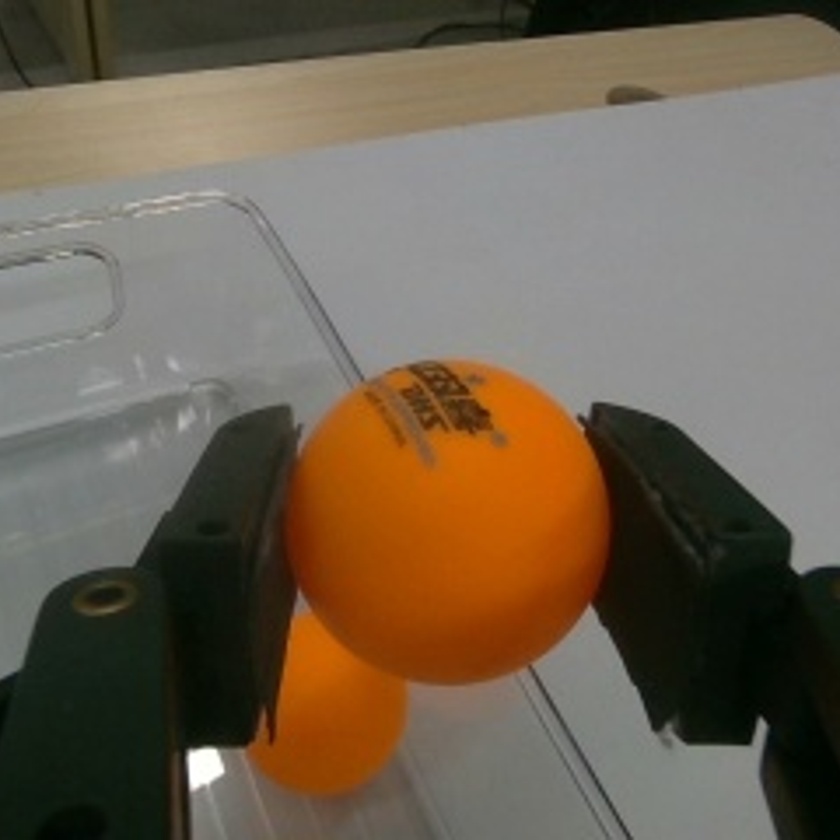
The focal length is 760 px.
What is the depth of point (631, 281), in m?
0.329
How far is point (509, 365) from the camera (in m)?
0.287
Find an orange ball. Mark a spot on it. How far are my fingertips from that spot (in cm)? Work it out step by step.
Where the fingertips would meet: at (432, 470), depth: about 11.4 cm
Orange ball: at (446, 505), depth: about 6.8 cm
Ahead = object depth - fingertip depth = 6.8 - 11.4 = -4.6 cm
Right of the fingertips: about -0.3 cm
Down from the fingertips: about 0.0 cm
Straight-line distance = sqrt(ahead^2 + right^2 + down^2) = sqrt((-4.6)^2 + (-0.3)^2 + 0.0^2) = 4.6 cm
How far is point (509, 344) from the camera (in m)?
0.293
